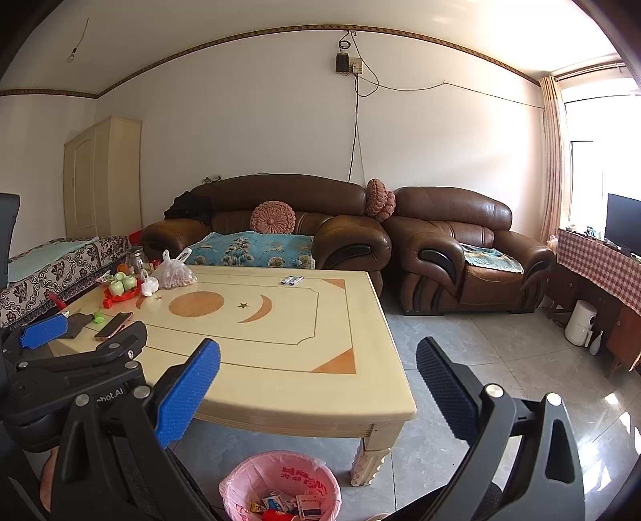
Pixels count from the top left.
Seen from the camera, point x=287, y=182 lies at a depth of 6.7 feet.
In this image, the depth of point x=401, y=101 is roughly 6.3 feet.
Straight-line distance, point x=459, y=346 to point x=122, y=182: 11.7 feet.
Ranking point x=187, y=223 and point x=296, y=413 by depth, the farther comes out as point x=187, y=223.
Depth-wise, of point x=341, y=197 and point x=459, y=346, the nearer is point x=459, y=346.
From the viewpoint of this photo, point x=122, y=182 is 6.8 feet away.
